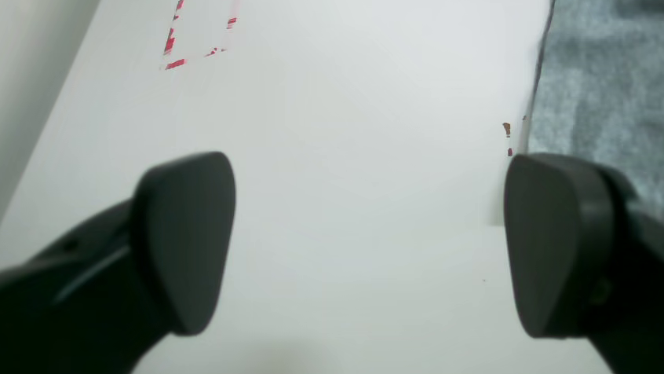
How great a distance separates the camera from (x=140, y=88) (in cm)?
45.1

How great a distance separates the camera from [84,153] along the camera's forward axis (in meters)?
0.441

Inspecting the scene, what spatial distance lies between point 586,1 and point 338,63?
0.169 metres

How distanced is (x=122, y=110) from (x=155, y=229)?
0.413 m

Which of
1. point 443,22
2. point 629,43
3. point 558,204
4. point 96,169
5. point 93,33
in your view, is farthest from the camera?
point 93,33

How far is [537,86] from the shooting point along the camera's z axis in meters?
0.236

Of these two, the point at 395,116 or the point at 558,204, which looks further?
the point at 395,116

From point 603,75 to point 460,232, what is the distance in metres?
0.115

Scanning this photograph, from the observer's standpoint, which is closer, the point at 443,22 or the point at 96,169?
the point at 443,22

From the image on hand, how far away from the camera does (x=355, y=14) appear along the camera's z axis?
34.6 centimetres

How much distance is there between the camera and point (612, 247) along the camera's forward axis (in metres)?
0.067

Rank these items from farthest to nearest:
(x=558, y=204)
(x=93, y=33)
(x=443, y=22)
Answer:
1. (x=93, y=33)
2. (x=443, y=22)
3. (x=558, y=204)

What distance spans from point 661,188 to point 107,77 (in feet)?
1.684

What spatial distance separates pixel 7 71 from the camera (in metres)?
0.675

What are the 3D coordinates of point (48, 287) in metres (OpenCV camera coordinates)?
(-0.040, 0.014, 0.065)

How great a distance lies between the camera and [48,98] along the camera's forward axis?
2.363ft

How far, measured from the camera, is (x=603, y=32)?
0.228 m

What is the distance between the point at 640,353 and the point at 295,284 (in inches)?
7.89

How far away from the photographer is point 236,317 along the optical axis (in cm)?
25.9

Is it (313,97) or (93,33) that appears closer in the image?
(313,97)

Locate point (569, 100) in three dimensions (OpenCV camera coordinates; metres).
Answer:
(0.128, -0.047, 0.219)

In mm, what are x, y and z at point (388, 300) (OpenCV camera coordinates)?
(30, 59, 216)

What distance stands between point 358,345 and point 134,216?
16.1 cm
